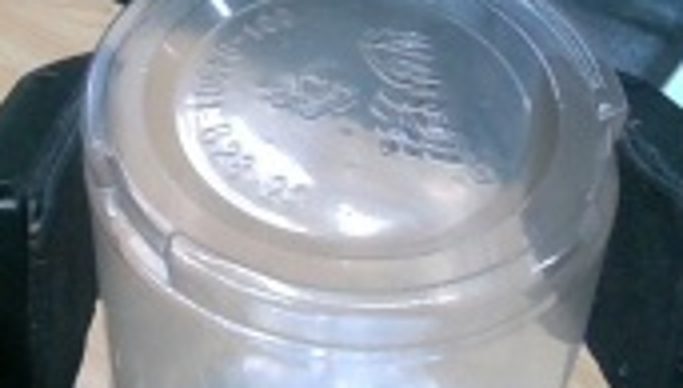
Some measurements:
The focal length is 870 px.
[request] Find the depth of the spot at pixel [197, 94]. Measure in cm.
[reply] The depth is 8.7 centimetres.
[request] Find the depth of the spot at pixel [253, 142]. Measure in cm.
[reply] The depth is 8.5 centimetres.
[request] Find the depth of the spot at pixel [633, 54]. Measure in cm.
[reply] The depth is 166.4 centimetres.
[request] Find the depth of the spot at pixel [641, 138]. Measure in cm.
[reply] The depth is 8.9 centimetres.
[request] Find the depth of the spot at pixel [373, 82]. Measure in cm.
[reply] The depth is 9.1 centimetres.
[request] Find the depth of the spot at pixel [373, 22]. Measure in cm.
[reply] The depth is 9.5 centimetres.
